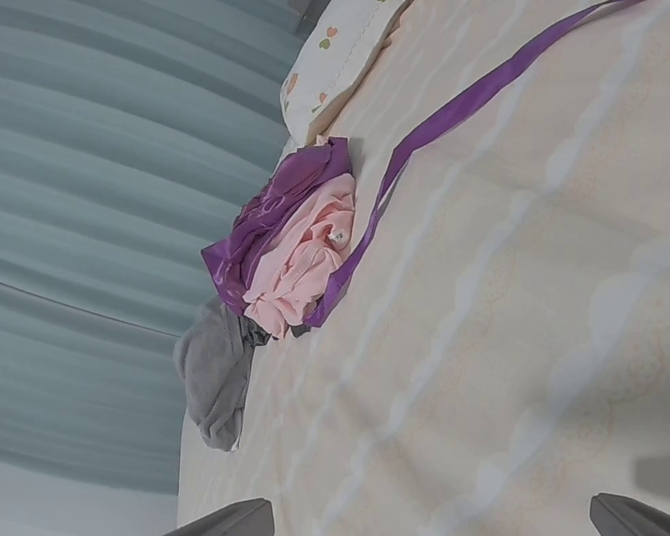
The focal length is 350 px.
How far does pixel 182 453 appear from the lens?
55.23 inches

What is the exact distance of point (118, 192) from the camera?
1.508m

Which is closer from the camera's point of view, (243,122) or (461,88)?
(461,88)

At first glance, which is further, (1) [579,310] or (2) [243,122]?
(2) [243,122]

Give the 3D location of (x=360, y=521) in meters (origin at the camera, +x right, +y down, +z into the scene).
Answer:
(0.009, 0.162, 0.191)

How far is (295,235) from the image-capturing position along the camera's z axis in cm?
38.3

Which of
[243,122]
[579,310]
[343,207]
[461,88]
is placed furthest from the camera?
[243,122]

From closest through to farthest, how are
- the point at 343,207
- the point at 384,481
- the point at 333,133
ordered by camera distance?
the point at 384,481, the point at 343,207, the point at 333,133

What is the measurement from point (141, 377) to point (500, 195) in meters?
2.250

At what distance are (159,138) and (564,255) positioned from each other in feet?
5.466

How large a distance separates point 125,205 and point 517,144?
1733 millimetres

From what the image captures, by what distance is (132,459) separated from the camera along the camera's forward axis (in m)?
2.192

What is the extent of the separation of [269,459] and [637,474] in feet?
1.275

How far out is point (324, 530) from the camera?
226 millimetres

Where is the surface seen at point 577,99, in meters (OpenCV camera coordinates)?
(0.122, -0.097, 0.153)

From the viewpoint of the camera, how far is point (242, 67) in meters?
1.405

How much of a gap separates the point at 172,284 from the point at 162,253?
16.5 cm

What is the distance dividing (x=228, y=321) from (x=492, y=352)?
516mm

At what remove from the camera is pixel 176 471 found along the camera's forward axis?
2332 millimetres

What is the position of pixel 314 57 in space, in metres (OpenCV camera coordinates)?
(-0.053, -0.388, 0.624)

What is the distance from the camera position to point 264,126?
1.521 meters

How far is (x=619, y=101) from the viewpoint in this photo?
128 mm

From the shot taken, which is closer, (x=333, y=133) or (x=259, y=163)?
(x=333, y=133)
